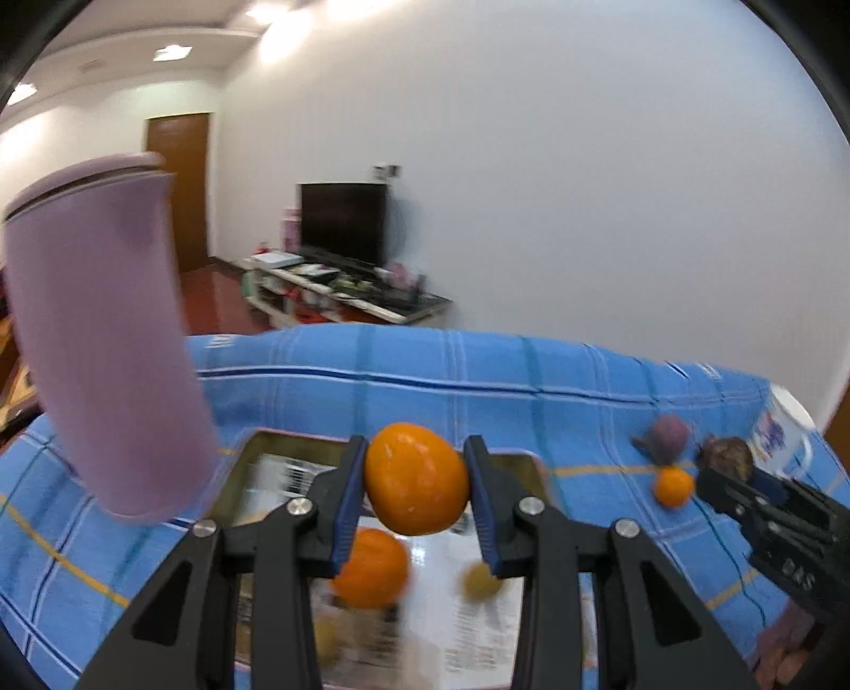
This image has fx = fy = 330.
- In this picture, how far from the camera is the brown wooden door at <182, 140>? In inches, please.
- 94.5 inches.
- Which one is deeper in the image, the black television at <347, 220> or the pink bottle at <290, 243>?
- The pink bottle.
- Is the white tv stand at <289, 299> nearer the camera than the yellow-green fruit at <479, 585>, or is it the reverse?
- The yellow-green fruit.
